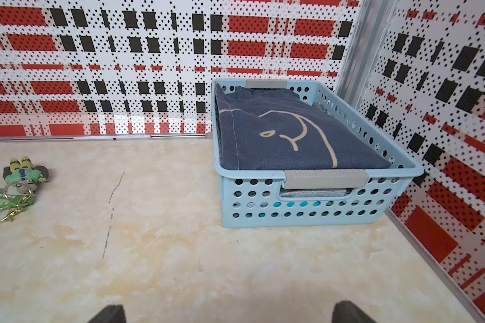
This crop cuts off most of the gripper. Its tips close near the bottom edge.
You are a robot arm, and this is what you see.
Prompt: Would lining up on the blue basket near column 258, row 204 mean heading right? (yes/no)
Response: Yes

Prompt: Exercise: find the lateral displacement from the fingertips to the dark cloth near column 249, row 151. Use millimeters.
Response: Right 23 mm

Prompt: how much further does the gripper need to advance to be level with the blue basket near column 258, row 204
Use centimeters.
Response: Roughly 14.8 cm

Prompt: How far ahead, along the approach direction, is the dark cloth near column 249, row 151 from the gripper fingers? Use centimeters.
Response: Roughly 16.8 cm

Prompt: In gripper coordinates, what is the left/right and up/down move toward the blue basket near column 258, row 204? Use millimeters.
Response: Right 33 mm; down 28 mm

